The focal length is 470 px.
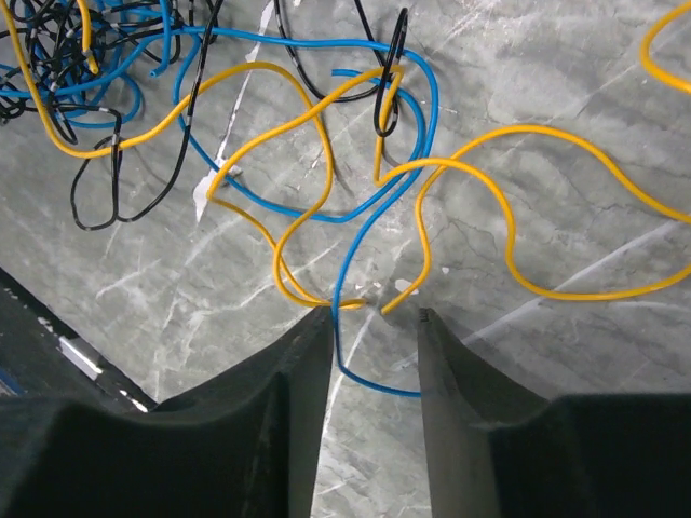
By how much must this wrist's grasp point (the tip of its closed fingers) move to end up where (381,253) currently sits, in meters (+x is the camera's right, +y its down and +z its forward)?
(0.004, -0.020, 0.009)

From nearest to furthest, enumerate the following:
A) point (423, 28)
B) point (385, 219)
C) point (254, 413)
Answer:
point (254, 413) < point (423, 28) < point (385, 219)

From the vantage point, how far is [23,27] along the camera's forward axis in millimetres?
202

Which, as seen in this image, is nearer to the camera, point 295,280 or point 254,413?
point 254,413

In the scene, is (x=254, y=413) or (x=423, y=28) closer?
(x=254, y=413)

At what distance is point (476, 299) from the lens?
0.147m

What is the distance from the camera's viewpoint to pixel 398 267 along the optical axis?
0.157 meters

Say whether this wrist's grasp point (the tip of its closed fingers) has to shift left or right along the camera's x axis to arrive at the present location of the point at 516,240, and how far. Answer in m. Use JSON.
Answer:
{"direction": "right", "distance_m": 0.042}

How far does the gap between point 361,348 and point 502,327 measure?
0.175 ft

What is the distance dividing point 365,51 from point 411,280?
0.240 feet

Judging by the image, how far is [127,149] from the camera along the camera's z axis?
19.8cm

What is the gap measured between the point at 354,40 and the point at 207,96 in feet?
0.204

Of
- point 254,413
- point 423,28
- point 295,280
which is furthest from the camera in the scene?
point 295,280

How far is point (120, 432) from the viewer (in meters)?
0.040

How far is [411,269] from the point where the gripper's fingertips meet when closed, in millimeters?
21

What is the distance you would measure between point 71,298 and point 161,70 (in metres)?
0.134

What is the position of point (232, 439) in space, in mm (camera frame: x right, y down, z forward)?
(-13, 21, 56)

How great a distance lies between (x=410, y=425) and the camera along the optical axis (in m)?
0.173

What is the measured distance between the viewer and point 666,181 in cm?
11.3

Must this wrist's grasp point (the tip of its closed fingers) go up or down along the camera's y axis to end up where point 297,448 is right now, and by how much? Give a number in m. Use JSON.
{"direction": "down", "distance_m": 0.018}

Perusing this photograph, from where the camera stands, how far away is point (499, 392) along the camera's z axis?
0.078 metres

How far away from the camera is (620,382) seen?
13.3 centimetres

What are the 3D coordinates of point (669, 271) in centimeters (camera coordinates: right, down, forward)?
(8.8, 0.3, 11.9)

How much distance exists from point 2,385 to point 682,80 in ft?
1.178

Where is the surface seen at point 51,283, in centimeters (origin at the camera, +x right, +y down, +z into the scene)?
(-14.8, 1.2, 25.0)

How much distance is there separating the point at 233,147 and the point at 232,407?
121mm
